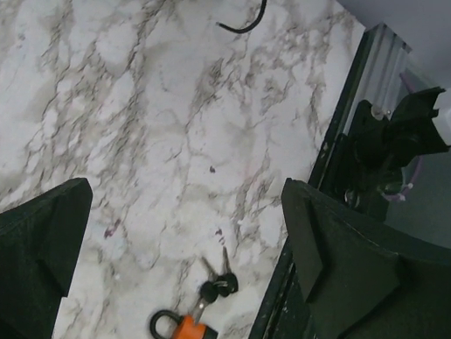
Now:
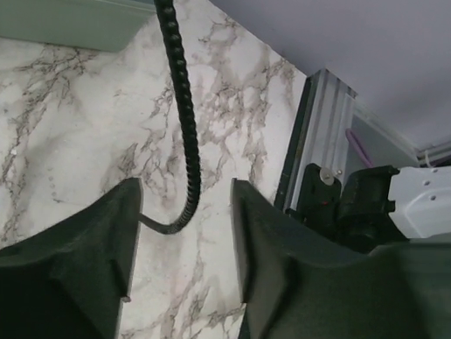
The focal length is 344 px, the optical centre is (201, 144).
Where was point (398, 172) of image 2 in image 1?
[444, 90]
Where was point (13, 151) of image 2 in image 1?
[135, 48]
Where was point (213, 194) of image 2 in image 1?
[280, 108]
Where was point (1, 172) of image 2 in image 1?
[127, 61]
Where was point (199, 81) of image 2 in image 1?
[273, 18]
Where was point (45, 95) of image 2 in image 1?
[157, 11]
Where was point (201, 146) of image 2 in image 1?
[272, 70]
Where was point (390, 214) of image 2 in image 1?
[433, 119]
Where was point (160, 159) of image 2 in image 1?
[240, 74]
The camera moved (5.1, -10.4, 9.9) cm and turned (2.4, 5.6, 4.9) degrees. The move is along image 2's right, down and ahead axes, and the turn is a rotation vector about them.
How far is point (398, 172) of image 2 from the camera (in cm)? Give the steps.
Same point in image 1: (444, 90)
Lens distortion: small
Corrected for the turn = (444, 90) rotated by (-2.4, -5.6, -4.9) degrees = (391, 90)
Shift in y = 90 − 172 = -82 px
Pixels from centre = 90 − 144 = -54 px
Depth = (focal length × move down − pixels from centre × move ahead) / shift = (344 × (-10.4) − (-54) × 9.9) / (-82) = (-3577.6 − (-534.6)) / (-82) = -3043 / (-82) = 37.1 cm
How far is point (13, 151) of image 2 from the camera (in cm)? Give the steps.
Same point in image 1: (135, 48)
Lens distortion: small
Corrected for the turn = (135, 48) rotated by (-2.4, -5.6, -4.9) degrees = (93, 69)
Shift in y = 69 − 151 = -82 px
Pixels from centre = 69 − 144 = -75 px
Depth = (focal length × move down − pixels from centre × move ahead) / shift = (344 × (-10.4) − (-75) × 9.9) / (-82) = (-3577.6 − (-742.5)) / (-82) = -2835.1 / (-82) = 34.6 cm
